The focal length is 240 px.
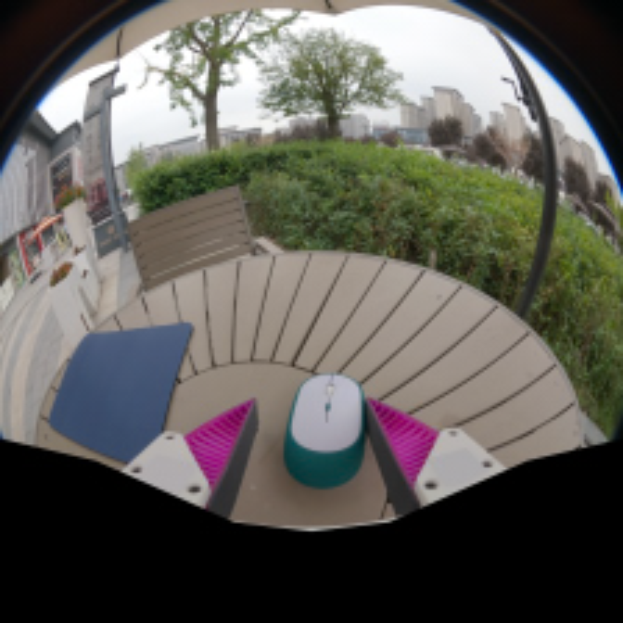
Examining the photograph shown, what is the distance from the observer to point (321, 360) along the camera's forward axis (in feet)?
0.83

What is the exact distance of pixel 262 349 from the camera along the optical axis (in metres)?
0.27

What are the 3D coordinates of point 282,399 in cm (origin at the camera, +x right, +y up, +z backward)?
(-2.7, -8.2, -21.5)

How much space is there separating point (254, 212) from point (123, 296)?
5.552ft

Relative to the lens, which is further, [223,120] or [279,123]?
[279,123]

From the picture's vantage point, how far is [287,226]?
217.5 centimetres

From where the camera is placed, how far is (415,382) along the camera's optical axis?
21.5 cm

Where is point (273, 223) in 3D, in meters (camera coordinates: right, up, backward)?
(-0.377, 0.865, -2.310)

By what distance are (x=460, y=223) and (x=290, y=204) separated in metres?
1.52

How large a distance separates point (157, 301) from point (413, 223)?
5.107 feet

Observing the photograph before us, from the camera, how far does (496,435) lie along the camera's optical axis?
5.84 inches

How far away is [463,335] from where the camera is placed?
0.26m

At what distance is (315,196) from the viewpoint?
2132mm

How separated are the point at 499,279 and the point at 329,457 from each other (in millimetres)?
1411

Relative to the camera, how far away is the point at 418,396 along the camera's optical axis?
202 millimetres

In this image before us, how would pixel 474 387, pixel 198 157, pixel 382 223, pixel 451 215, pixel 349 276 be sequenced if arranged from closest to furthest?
pixel 474 387, pixel 349 276, pixel 451 215, pixel 382 223, pixel 198 157

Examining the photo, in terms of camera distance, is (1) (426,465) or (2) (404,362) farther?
(2) (404,362)

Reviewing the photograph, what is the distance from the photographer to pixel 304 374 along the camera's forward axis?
0.24 metres

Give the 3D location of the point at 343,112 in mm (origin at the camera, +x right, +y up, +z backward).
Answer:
(791, 4931, -4497)

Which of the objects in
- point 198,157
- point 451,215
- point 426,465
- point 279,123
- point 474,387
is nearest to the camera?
point 426,465

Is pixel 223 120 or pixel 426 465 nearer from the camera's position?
pixel 426 465

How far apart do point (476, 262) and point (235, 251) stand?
122.4 cm

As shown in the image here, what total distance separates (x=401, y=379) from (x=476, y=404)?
8.5cm
